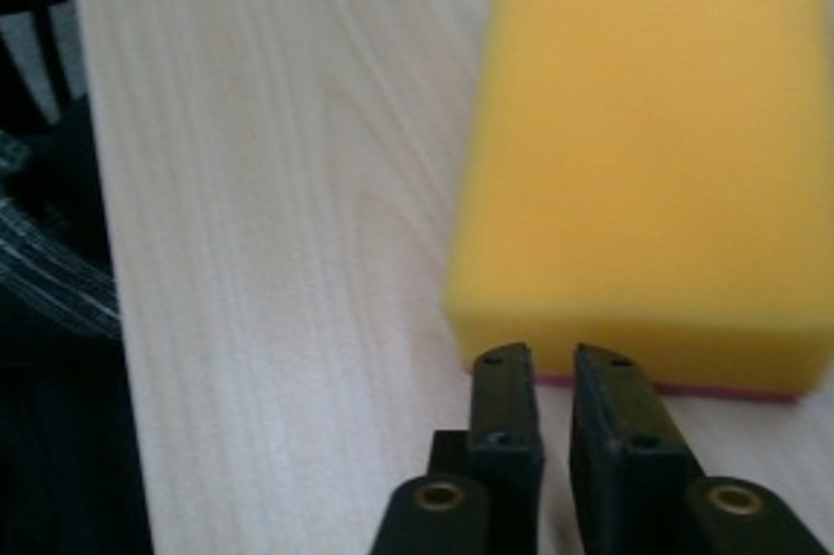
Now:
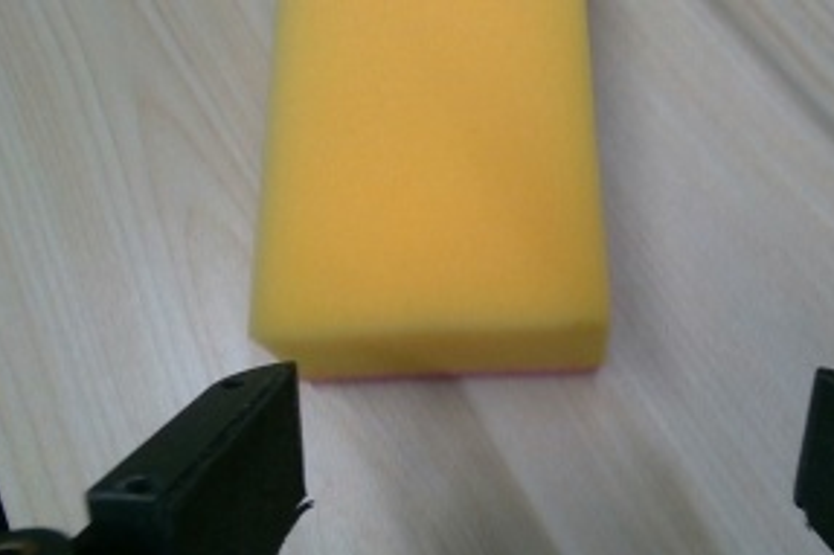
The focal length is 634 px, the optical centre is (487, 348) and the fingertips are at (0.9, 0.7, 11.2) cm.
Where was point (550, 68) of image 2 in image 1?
[786, 64]
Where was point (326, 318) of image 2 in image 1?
[524, 297]
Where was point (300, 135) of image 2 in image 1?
[507, 114]
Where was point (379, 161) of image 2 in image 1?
[592, 144]
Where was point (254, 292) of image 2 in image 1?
[445, 263]
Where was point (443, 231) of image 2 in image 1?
[661, 217]
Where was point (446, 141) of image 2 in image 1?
[668, 130]
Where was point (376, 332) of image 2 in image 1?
[577, 318]
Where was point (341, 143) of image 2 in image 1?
[551, 125]
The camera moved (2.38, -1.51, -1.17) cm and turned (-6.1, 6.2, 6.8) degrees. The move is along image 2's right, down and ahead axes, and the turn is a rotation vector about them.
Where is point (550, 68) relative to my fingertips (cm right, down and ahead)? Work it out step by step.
In image 1: (786, 64)
Lens distortion: small
With the camera's turn undone = (786, 64) rotated by (6.1, -6.2, -6.8) degrees = (681, -38)
Disparity in x = 681 - 550 = 131 px
Pixels from centre = 681 - 487 = 194 px
Depth = (focal length * move right - pixels from centre * move ahead) / disparity = (634 * 2.38 - 194 * (-1.17)) / 131 = (1508.92 - (-226.98)) / 131 = 1735.9 / 131 = 13.3 cm
Right of the camera = (x - centre x) * depth / focal length = (550 - 487) * 13.3 / 634 = 1.3 cm
Down from the camera = (y - centre y) * depth / focal length = (68 - 348) * 13.3 / 634 = -5.9 cm
Offset = (right, down, depth) - fingertips = (1.3, -5.9, 13.3) - (0.9, 0.7, 11.2) = (0.4, -6.6, 2.1) cm
Would the fingertips close on that exact spot? no
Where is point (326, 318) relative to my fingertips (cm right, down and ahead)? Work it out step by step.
In image 1: (524, 297)
Lens distortion: small
With the camera's turn undone = (524, 297) rotated by (6.1, -6.2, -6.8) degrees = (445, 228)
Disparity in x = 445 - 326 = 119 px
Pixels from centre = 445 - 487 = -42 px
Depth = (focal length * move right - pixels from centre * move ahead) / disparity = (634 * 2.38 - (-42) * (-1.17)) / 119 = (1508.92 - 49.14) / 119 = 1459.78 / 119 = 12.3 cm
Right of the camera = (x - centre x) * depth / focal length = (326 - 487) * 12.3 / 634 = -3.1 cm
Down from the camera = (y - centre y) * depth / focal length = (318 - 348) * 12.3 / 634 = -0.6 cm
Offset = (right, down, depth) - fingertips = (-3.1, -0.6, 12.3) - (0.9, 0.7, 11.2) = (-4.0, -1.3, 1.1) cm
Would the fingertips close on that exact spot? maybe
